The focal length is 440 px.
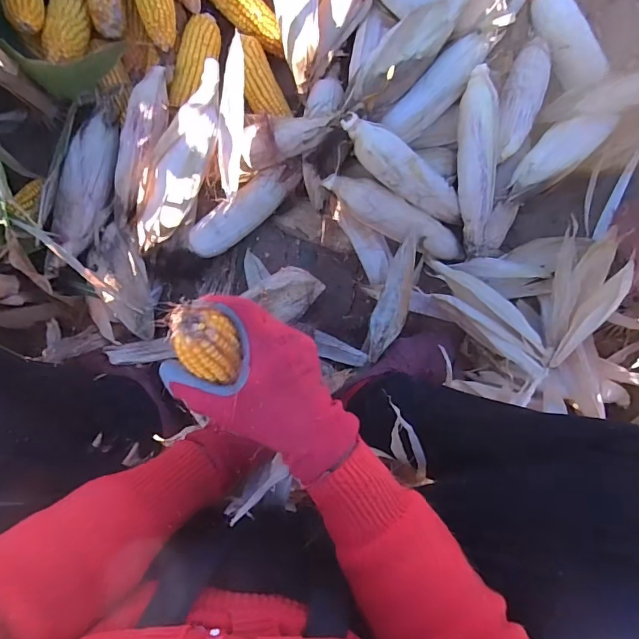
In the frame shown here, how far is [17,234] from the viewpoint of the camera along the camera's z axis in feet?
1.812

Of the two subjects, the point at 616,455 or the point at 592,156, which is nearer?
the point at 616,455

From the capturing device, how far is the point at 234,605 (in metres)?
0.290

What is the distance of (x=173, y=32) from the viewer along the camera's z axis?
0.639 metres

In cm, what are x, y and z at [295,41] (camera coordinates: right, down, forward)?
(-3.5, -39.9, 63.6)

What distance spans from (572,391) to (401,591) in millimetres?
453

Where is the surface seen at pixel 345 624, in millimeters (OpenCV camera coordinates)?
(18, 206, 300)

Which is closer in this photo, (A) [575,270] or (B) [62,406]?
(B) [62,406]

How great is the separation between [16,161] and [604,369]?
89.2 centimetres

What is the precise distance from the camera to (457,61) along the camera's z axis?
61.7 cm

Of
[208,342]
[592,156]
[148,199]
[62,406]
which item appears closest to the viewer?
[208,342]

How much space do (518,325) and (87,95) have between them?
2.314 ft

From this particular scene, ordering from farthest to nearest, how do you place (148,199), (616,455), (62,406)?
1. (148,199)
2. (62,406)
3. (616,455)

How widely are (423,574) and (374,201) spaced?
1.531 ft

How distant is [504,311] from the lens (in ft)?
2.103

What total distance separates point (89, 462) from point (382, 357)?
0.389 m

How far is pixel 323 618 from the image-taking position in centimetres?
29.5

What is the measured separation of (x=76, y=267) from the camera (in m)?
0.574

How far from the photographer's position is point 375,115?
23.58 inches

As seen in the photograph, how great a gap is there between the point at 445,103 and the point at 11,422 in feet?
2.142

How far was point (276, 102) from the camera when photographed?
0.668 metres

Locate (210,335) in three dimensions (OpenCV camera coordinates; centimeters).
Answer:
(-7.0, 1.0, 28.3)

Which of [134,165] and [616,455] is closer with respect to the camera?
[616,455]
